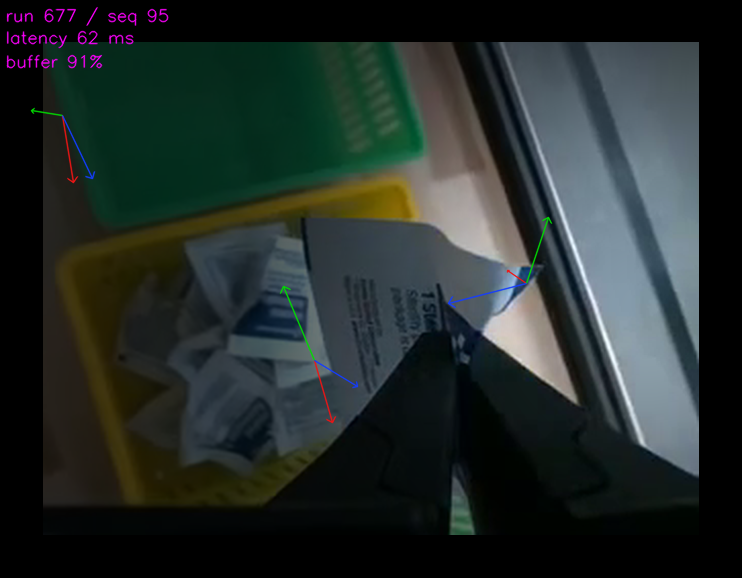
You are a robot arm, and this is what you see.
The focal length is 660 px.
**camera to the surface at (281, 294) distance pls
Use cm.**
27.8 cm.

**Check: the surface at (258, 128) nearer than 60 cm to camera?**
Yes.

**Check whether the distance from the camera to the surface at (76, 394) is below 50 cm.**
Yes.

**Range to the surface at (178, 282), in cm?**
29.8 cm.

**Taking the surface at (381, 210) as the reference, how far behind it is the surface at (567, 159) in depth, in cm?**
143.2 cm.

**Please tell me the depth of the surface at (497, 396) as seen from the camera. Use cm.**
8.0 cm.

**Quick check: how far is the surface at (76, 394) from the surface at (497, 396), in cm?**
25.6 cm.

